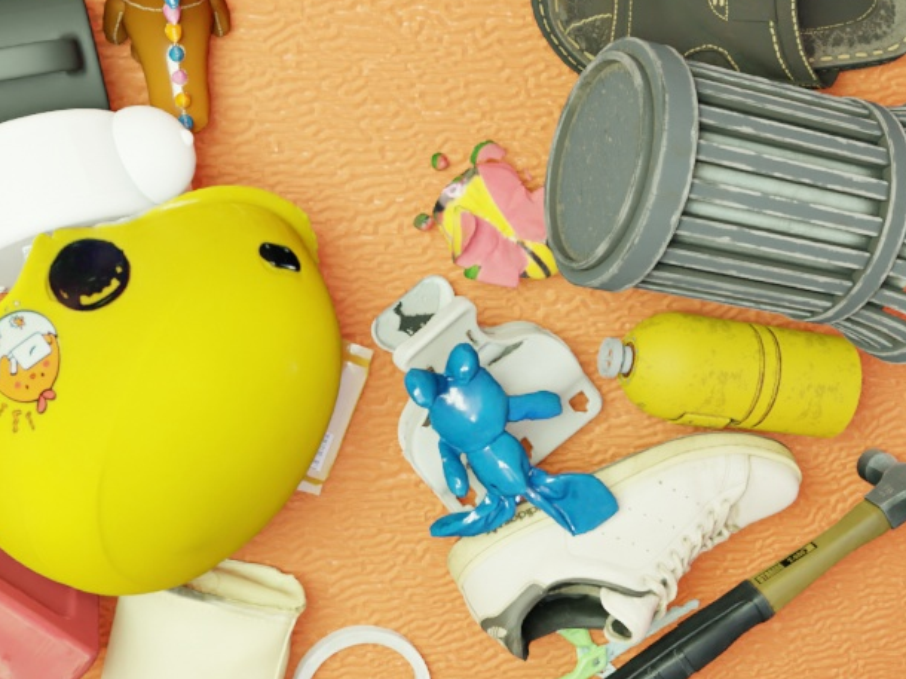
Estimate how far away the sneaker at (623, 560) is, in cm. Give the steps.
Edges: (478, 622), (799, 470)
True size parallel to the image plane ~ 22.8 cm
Size in the image = sqrt((799 - 478)**2 + (622 - 470)**2) = 355 px
Focal length ~ 1360 px
Depth = focal length * true size / size in the image = 1360 * 22.8 / 355 = 87.3 cm
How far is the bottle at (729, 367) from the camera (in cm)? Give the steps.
Edges: (598, 357), (861, 393)
True size parallel to the image plane ~ 17.2 cm
Size in the image = sqrt((861 - 598)**2 + (393 - 357)**2) = 265 px
Depth = focal length * true size / size in the image = 1360 * 17.2 / 265 = 88.3 cm
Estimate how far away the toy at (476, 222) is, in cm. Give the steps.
Edges: (453, 178), (550, 276)
True size parallel to the image plane ~ 8.5 cm
Size in the image = sqrt((550 - 453)**2 + (276 - 178)**2) = 138 px
Depth = focal length * true size / size in the image = 1360 * 8.5 / 138 = 83.8 cm
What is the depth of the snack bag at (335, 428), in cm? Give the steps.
Edges: (361, 345), (311, 494)
True size parallel to the image plane ~ 9.8 cm
Size in the image = sqrt((361 - 311)**2 + (494 - 345)**2) = 157 px
Depth = focal length * true size / size in the image = 1360 * 9.8 / 157 = 84.9 cm
